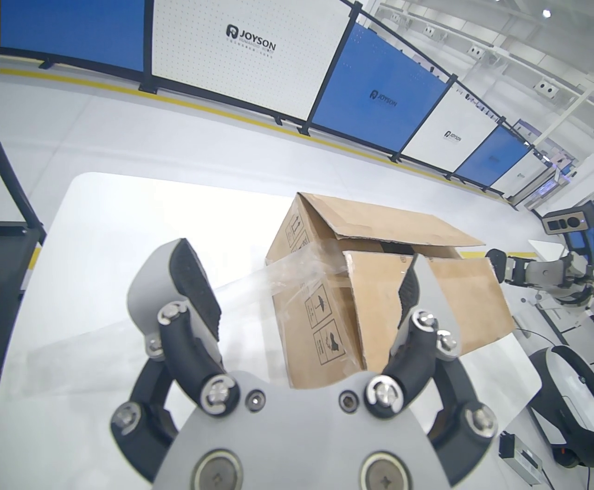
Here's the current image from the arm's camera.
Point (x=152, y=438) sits 0.058 m from the camera.
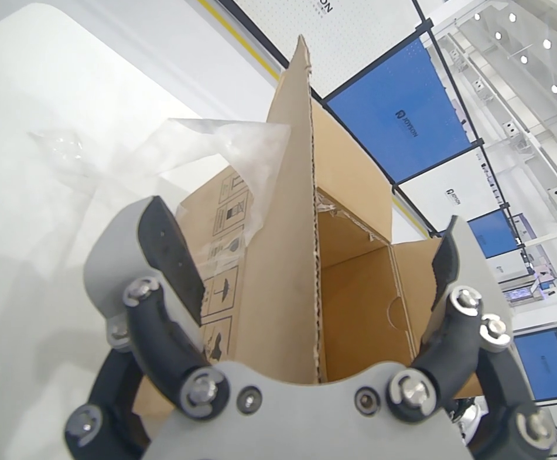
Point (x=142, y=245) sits 0.089 m from the camera.
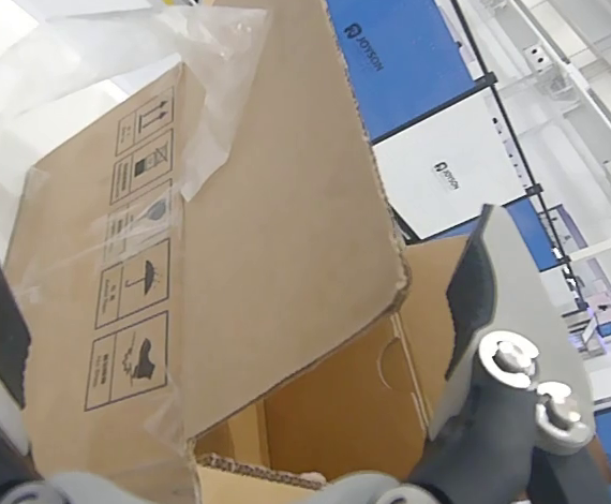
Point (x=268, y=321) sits 0.156 m from the camera.
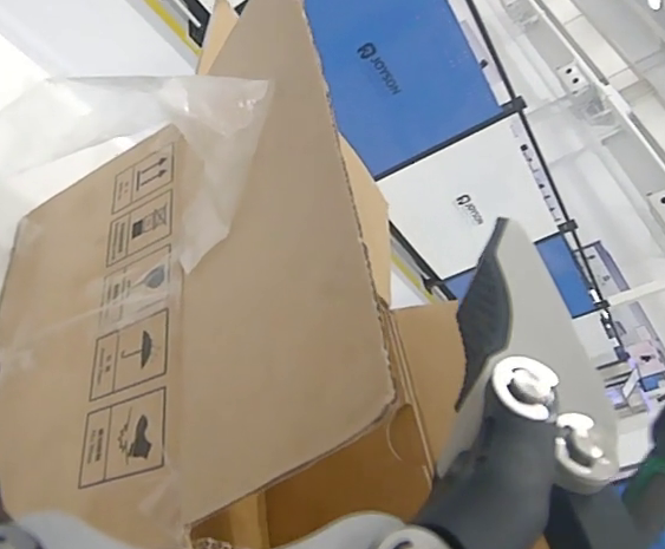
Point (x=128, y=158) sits 0.337 m from the camera.
